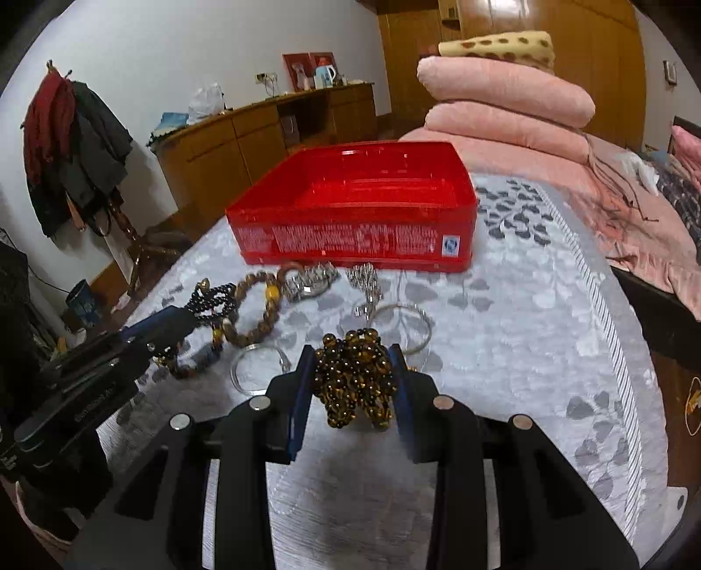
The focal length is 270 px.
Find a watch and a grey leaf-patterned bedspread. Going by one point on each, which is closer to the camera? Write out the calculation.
Watch: pixel (311, 281), depth ≈ 23.6 cm
Grey leaf-patterned bedspread: pixel (526, 329), depth ≈ 17.7 cm
Compare the depths: 17.7 < 23.6
Answer: grey leaf-patterned bedspread
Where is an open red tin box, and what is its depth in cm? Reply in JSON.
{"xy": [355, 211], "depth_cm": 21.4}
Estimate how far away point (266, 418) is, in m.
0.07
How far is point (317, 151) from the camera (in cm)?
39.5
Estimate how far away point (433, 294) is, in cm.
22.0
